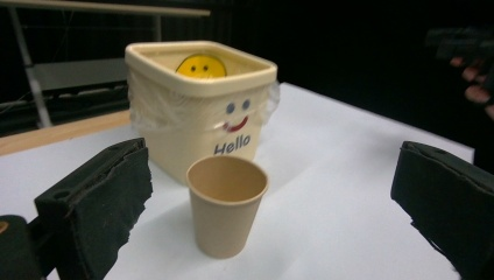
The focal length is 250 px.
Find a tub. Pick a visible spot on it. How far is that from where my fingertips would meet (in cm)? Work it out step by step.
Where the fingertips would meet: pixel (268, 157), depth: about 11.4 cm
Tub: pixel (198, 105), depth: about 26.9 cm
Forward = object depth - fingertip depth = 26.9 - 11.4 = 15.5 cm
Right of the fingertips: about -6.1 cm
Down from the fingertips: about -4.4 cm
Straight-line distance = sqrt(forward^2 + right^2 + down^2) = sqrt(15.5^2 + (-6.1)^2 + (-4.4)^2) = 17.2 cm
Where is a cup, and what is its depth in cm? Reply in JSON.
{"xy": [226, 212], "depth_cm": 20.7}
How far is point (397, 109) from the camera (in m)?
0.877
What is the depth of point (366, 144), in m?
0.511
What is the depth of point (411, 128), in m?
0.618
